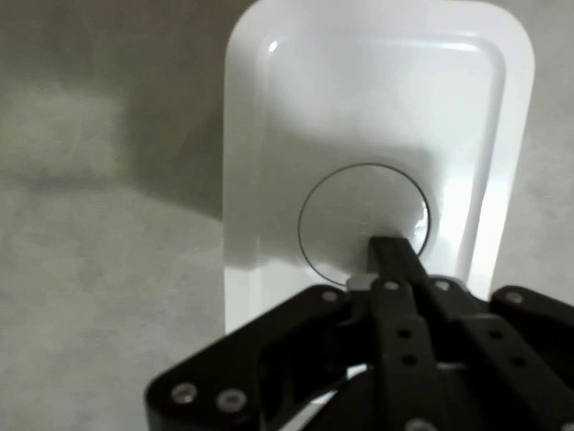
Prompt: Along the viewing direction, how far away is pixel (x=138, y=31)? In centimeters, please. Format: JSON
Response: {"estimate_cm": 28.7}

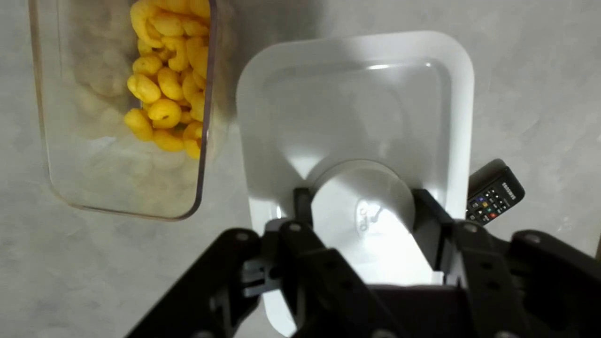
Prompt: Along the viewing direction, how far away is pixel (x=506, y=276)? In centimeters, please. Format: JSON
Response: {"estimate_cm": 9.2}

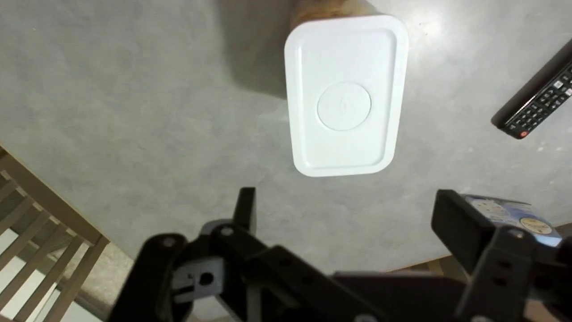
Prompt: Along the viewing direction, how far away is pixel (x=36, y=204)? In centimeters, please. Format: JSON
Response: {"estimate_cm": 89.9}

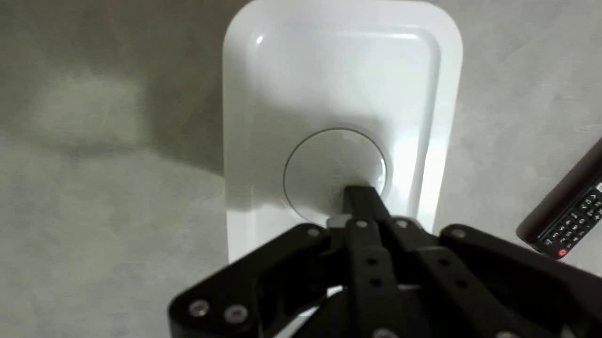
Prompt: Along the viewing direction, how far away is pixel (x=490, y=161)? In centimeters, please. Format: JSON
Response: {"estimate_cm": 35.3}

